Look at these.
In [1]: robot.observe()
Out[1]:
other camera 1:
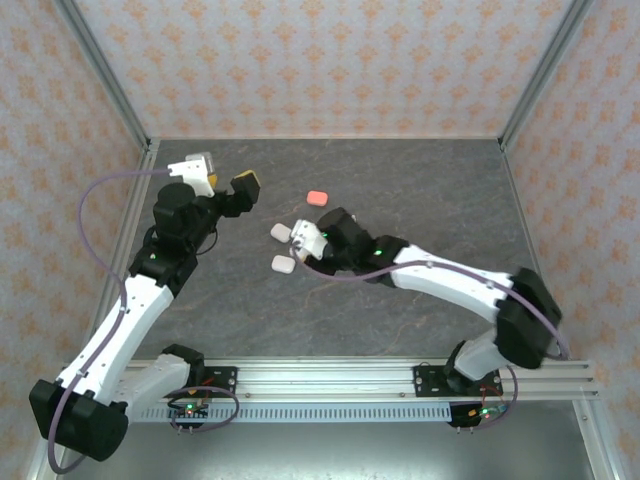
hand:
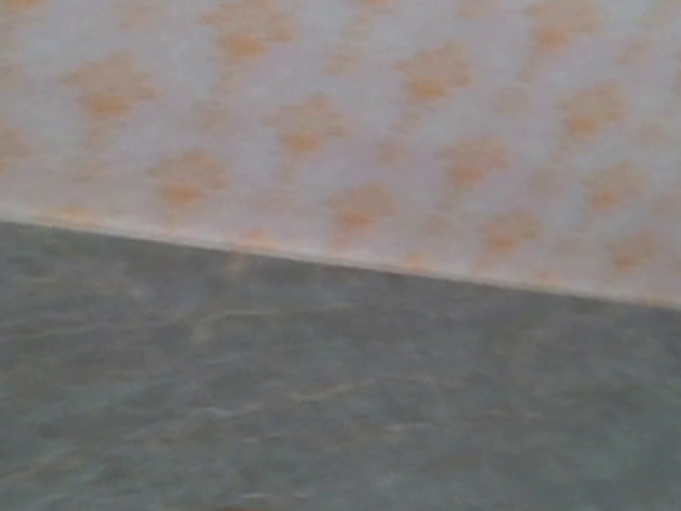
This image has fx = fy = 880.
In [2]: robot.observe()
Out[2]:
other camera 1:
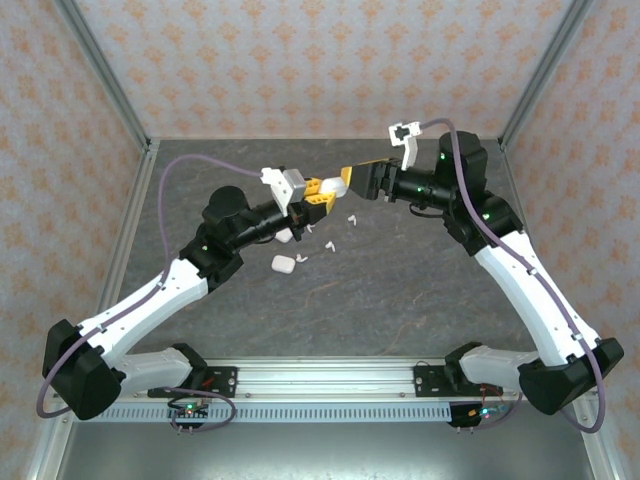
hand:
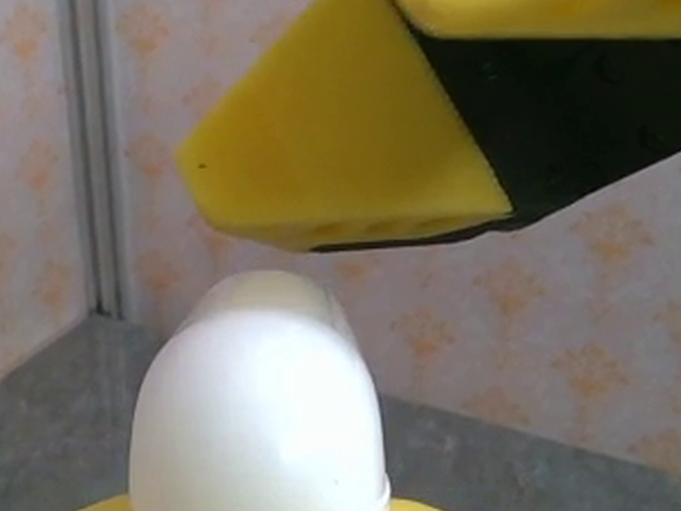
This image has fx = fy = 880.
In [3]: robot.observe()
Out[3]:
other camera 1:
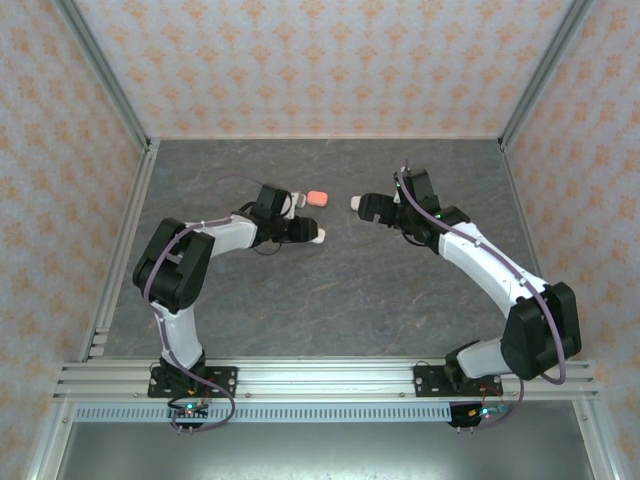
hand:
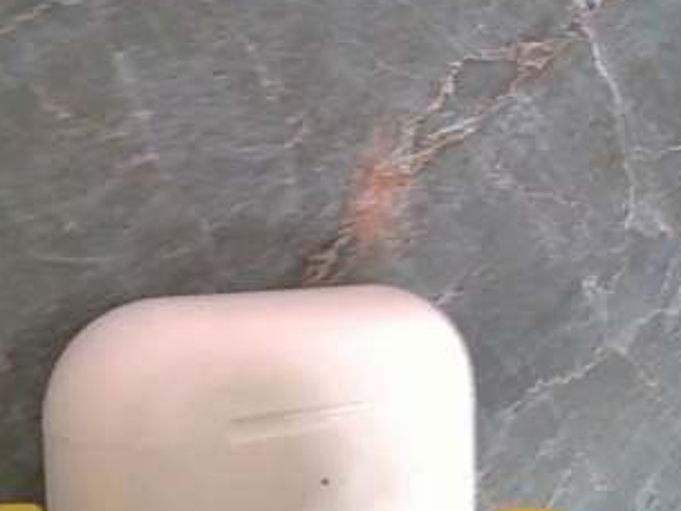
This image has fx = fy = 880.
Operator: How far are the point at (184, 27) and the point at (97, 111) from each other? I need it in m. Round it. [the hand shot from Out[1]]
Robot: Roughly 0.08m.
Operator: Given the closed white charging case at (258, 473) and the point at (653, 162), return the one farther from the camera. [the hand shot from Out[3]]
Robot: The point at (653, 162).
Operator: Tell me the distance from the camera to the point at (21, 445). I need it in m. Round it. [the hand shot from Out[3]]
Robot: Roughly 0.11m.
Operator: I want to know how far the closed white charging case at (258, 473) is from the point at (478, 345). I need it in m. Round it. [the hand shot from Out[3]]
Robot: Roughly 0.06m.
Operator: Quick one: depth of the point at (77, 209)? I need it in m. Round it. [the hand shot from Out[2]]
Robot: Roughly 0.86m.
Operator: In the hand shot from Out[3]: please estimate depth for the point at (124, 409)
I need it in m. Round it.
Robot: Roughly 0.09m.
